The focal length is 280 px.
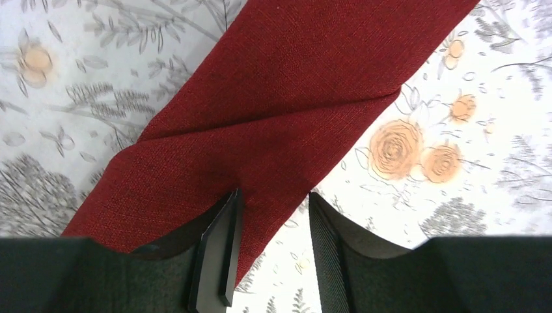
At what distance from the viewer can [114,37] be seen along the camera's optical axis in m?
0.124

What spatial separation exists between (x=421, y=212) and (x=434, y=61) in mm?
101

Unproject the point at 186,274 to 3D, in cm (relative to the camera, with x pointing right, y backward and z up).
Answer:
(-2.0, -6.2, -2.6)

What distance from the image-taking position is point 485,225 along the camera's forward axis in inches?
8.54

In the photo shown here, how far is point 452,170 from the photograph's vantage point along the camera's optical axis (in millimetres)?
194

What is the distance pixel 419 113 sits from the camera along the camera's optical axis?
0.175m

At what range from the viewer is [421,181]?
0.620 ft

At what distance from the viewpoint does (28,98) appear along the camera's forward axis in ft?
0.399

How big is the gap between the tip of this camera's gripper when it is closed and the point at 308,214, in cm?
3.5

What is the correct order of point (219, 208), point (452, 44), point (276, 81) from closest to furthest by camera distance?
point (219, 208) < point (276, 81) < point (452, 44)

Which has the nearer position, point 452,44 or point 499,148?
point 452,44

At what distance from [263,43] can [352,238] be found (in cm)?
9.7

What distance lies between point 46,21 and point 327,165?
0.476 ft

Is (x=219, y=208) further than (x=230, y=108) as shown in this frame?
No

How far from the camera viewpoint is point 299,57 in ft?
0.455

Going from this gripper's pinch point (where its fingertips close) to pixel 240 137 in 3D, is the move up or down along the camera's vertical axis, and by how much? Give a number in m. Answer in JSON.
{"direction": "up", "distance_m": 0.029}

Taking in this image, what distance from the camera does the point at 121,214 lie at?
133 mm

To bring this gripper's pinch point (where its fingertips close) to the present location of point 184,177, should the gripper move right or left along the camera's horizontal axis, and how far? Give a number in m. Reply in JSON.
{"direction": "left", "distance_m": 0.044}

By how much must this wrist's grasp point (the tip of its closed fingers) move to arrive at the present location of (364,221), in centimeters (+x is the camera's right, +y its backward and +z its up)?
(6.0, -3.6, -2.2)

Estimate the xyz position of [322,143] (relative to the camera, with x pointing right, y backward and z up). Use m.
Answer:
(0.024, -0.150, 0.008)

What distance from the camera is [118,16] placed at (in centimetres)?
12.2

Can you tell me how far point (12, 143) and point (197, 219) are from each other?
9.7 cm

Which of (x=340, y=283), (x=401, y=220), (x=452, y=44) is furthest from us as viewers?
(x=401, y=220)

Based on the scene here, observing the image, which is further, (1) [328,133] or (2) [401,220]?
(2) [401,220]

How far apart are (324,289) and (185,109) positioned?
9.9 cm

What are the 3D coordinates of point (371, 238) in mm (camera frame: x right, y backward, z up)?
(28, -83, -24)

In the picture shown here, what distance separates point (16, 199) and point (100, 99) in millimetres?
62
